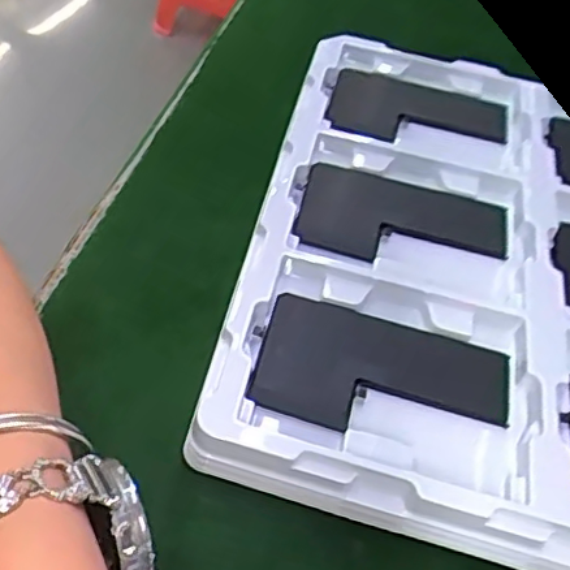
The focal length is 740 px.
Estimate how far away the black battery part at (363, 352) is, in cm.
31.9
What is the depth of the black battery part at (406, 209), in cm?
38.2
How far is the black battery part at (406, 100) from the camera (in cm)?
44.0
